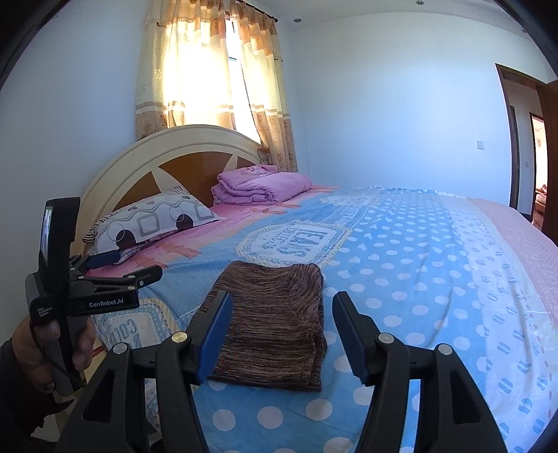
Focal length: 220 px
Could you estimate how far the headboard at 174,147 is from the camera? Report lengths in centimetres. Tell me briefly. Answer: The depth of the headboard at 174,147 is 103 cm.
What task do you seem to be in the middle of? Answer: Probably folding the brown cloth
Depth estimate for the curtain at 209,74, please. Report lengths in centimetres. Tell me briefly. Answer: Relative to the camera, the curtain at 209,74 sits at a depth of 112 cm.
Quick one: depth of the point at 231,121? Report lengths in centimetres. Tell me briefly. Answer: Seen from the camera, the point at 231,121 lies at a depth of 136 cm.
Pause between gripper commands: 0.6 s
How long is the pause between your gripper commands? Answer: 0.6 s
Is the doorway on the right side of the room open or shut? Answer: Open
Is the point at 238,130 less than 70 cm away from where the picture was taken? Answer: no
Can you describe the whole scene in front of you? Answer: I'm looking across a bed covered in a blue and pink patterned sheet, with a brown cloth lying flat near my dark gripper fingers. A patterned pillow and a bundle of purple bedding sit by a curved headboard, with light curtains over a window behind. On the left, someone's hand holds a black device, and there's an open doorway on the right.
